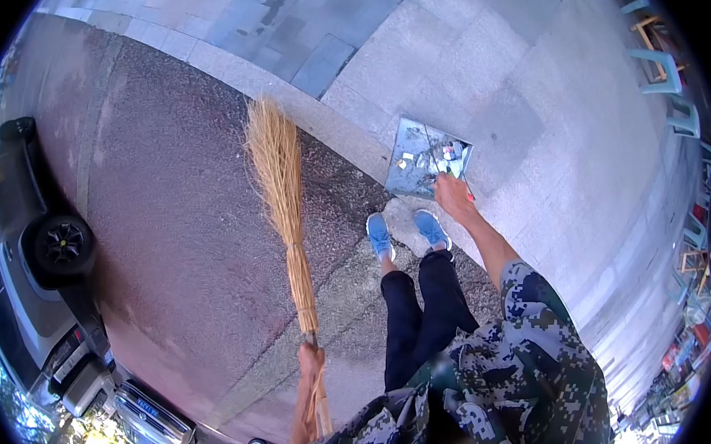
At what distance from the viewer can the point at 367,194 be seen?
113.9 cm

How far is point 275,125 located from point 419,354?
33.16 inches

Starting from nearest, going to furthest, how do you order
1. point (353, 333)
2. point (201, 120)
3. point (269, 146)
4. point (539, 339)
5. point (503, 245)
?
point (539, 339) → point (503, 245) → point (269, 146) → point (201, 120) → point (353, 333)

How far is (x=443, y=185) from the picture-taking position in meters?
0.540

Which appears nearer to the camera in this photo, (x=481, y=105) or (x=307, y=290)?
(x=307, y=290)

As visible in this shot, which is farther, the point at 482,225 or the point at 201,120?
the point at 201,120

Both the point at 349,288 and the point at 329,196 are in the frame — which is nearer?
the point at 329,196

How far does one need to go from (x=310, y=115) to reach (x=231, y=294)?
46.03 inches

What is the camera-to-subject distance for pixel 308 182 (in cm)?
114.2

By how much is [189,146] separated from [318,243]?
87.2 centimetres

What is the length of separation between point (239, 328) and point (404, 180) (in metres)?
1.440

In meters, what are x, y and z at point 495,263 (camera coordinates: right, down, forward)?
(0.247, 0.070, 0.388)

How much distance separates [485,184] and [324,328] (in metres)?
1.211

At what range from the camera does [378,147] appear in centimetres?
106.1

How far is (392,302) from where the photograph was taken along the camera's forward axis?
0.747 m

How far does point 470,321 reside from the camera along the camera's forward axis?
0.546 metres

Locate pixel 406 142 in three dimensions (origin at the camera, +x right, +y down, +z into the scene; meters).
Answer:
(0.223, -0.345, 1.031)

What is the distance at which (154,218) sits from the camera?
124.3 cm

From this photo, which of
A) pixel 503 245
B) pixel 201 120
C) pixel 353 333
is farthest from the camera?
pixel 353 333

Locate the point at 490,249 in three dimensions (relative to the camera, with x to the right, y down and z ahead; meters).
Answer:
(0.243, 0.046, 0.403)

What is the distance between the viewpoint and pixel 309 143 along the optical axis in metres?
1.066

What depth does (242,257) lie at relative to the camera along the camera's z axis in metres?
1.303

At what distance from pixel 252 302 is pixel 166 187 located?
2.963ft
